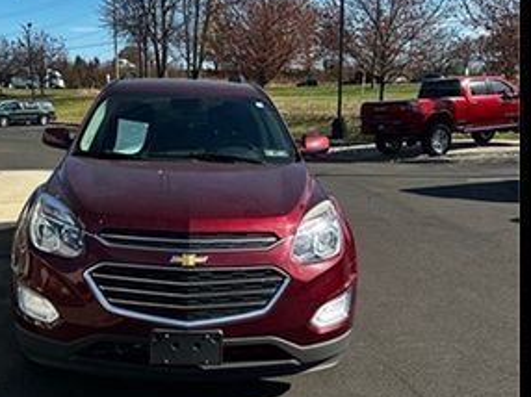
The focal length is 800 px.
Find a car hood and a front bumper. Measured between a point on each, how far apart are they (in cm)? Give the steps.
Car hood: at (184, 195), depth: about 453.2 cm
Front bumper: at (130, 336), depth: about 415.7 cm
Offset across the image: about 79.2 cm
Depth offset = 453.2 - 415.7 = 37.5 cm
Total distance = sqrt(offset across the image^2 + depth offset^2) = sqrt(79.2^2 + 37.5^2) = 87.6 cm
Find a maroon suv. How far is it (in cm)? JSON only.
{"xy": [182, 240], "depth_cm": 420.2}
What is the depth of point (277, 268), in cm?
430.2
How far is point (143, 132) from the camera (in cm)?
571.6
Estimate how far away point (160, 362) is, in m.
4.133
